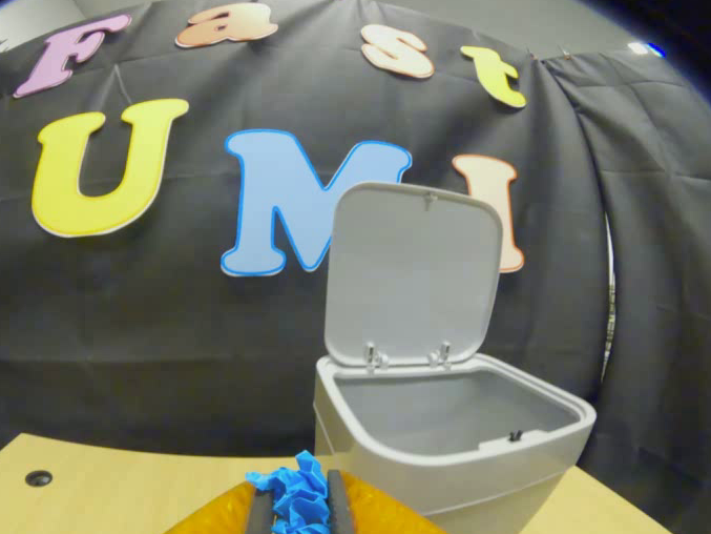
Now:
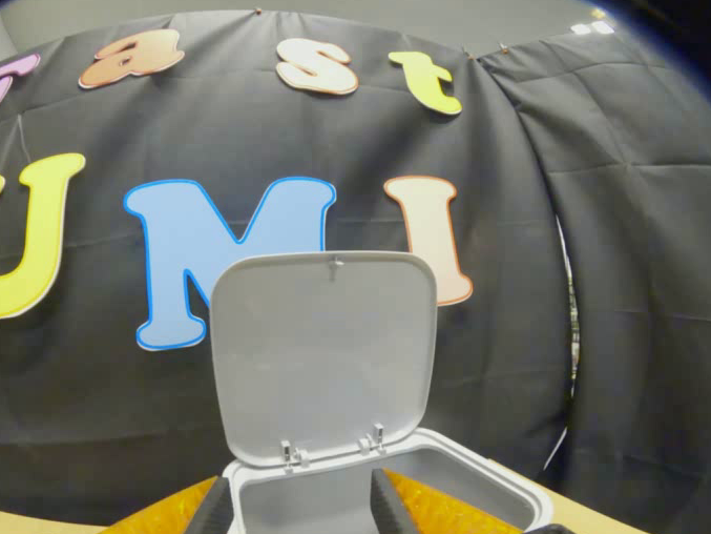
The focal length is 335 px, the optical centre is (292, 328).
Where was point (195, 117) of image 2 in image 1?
[289, 80]
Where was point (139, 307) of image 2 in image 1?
[227, 235]
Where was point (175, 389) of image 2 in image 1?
[246, 317]
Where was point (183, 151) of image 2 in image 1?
[277, 108]
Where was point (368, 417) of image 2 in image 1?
[438, 335]
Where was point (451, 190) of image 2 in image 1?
[512, 173]
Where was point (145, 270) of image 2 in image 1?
[238, 202]
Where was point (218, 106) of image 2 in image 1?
[310, 73]
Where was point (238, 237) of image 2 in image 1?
[325, 184]
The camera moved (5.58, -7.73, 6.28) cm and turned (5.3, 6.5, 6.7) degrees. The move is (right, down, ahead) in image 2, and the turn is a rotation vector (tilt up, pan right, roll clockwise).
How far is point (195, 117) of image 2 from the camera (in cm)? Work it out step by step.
In image 1: (289, 80)
Lens distortion: too large to triangulate
Depth by eye ≈ 55.6 cm
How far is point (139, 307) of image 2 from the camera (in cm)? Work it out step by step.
In image 1: (227, 235)
Lens distortion: too large to triangulate
Depth by eye ≈ 54.7 cm
